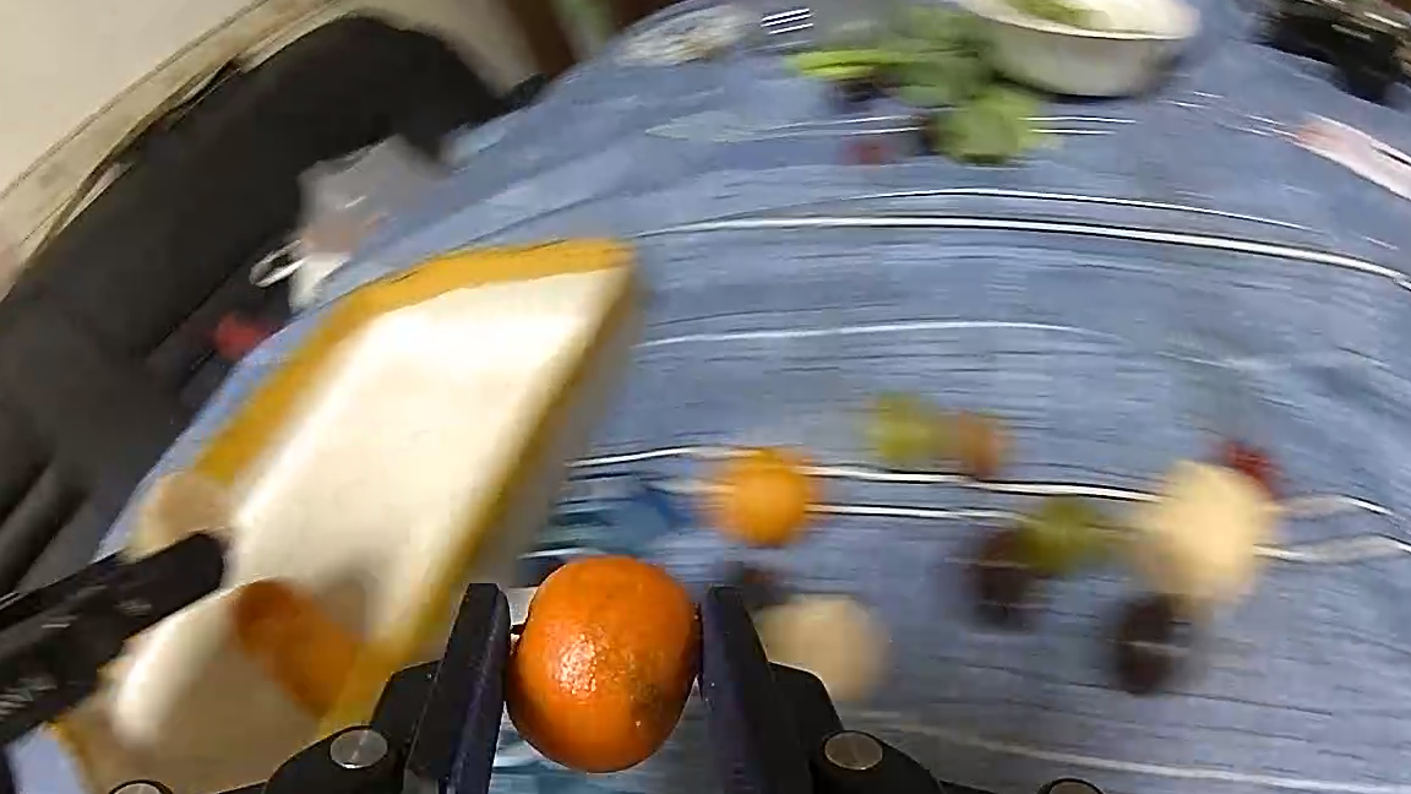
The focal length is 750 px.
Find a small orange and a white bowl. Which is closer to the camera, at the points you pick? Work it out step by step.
Small orange: pixel (609, 645), depth ≈ 10.6 cm
White bowl: pixel (1140, 3), depth ≈ 32.3 cm
Depths: 10.6 < 32.3
Answer: small orange
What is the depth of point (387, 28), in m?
1.253
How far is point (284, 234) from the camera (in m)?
1.109
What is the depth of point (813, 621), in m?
0.194
